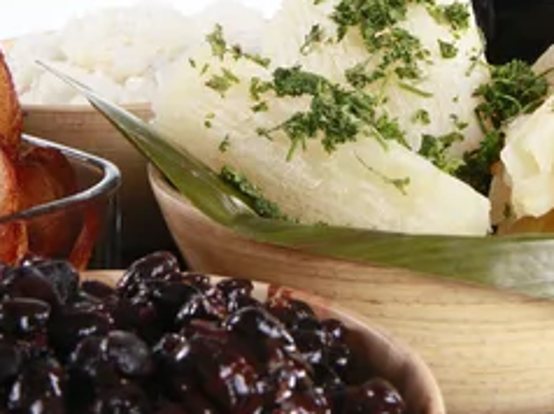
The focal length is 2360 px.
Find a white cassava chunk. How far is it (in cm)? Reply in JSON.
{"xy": [303, 163], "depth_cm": 80.5}
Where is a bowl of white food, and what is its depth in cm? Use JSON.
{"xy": [119, 80], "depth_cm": 105.8}
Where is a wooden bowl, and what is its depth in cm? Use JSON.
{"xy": [455, 324], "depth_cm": 75.4}
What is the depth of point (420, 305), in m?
0.751
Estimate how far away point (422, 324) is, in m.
0.754
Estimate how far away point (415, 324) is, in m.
0.754
